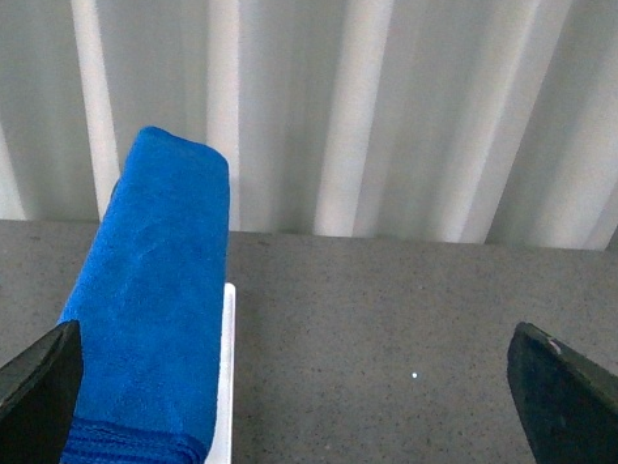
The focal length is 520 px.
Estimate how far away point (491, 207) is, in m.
0.67
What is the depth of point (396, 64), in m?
0.57
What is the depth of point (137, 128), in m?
0.62
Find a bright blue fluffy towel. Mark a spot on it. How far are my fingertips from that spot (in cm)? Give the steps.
Where the fingertips would meet: pixel (288, 343), depth ≈ 10.2 cm
Bright blue fluffy towel: pixel (145, 301), depth ≈ 32.7 cm
Forward = object depth - fingertip depth = 32.7 - 10.2 = 22.5 cm
Right of the fingertips ≈ -7.0 cm
Down from the fingertips ≈ 2.1 cm
Total distance = √(forward² + right² + down²) = √(22.5² + (-7.0)² + 2.1²) = 23.7 cm
